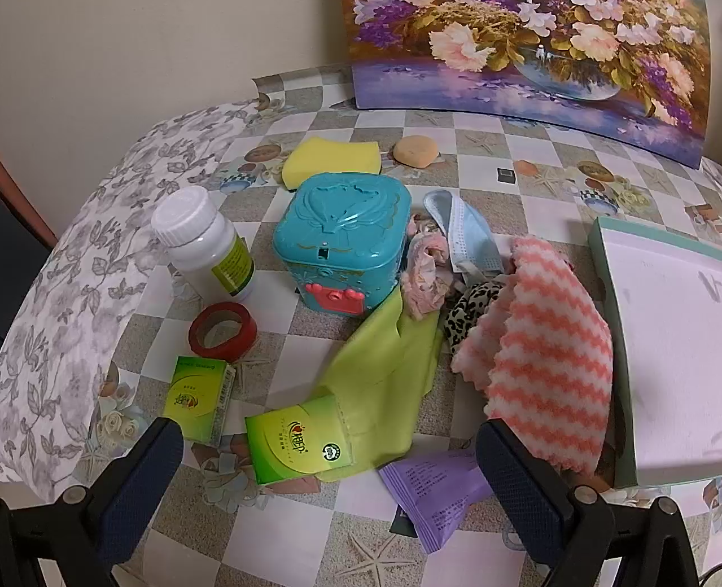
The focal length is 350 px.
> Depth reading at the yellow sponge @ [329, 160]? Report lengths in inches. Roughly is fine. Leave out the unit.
14
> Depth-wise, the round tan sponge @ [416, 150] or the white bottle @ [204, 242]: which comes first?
white bottle
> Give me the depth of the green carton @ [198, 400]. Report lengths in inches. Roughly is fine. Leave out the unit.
9
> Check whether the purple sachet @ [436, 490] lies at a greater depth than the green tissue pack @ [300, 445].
nope
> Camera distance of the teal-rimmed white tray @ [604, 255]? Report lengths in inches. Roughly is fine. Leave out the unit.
9
